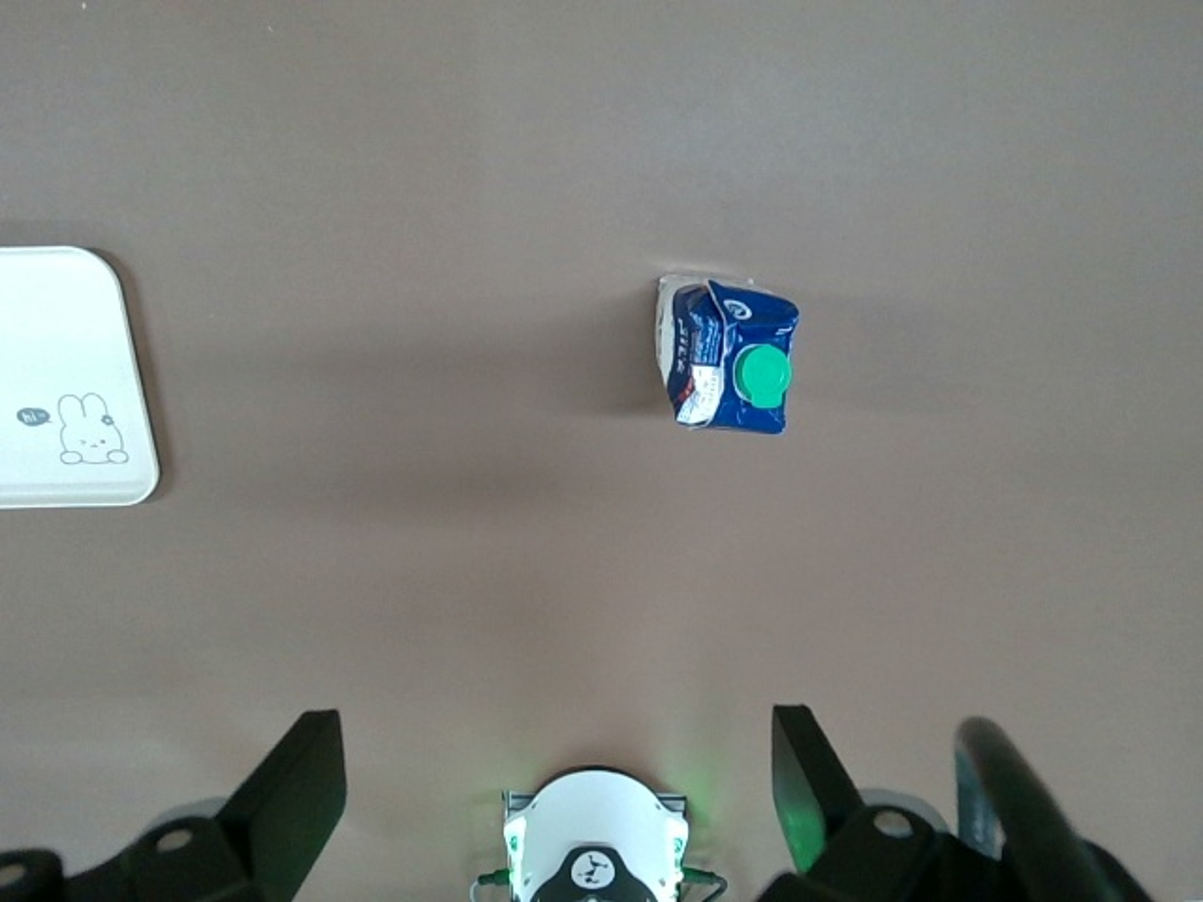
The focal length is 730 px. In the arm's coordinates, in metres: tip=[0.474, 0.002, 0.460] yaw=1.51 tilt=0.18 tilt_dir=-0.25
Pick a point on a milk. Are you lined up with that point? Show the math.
Milk: pixel (728, 359)
Spot straight below the gripper: (605, 367)
Error right in the picture ~ 0.074 m
Error up in the picture ~ 0.038 m
Picture right, in the arm's axes = (cos(yaw), sin(yaw)) = (cos(1.51), sin(1.51)) = (0.061, 0.998)
Picture up, in the arm's axes = (-sin(yaw), cos(yaw)) = (-0.998, 0.061)
Move = error right * picture right + error up * picture up = 0.074 * (0.061, 0.998) + 0.038 * (-0.998, 0.061) = (-0.033, 0.076) m
Goal = tip + move = (0.474, 0.002) + (-0.033, 0.076) = (0.441, 0.078) m
Distance to move = sqrt((-0.033)**2 + 0.076**2) = 0.083 m
Lined up (within 0.02 m)? 0.083 >= 0.02, so no
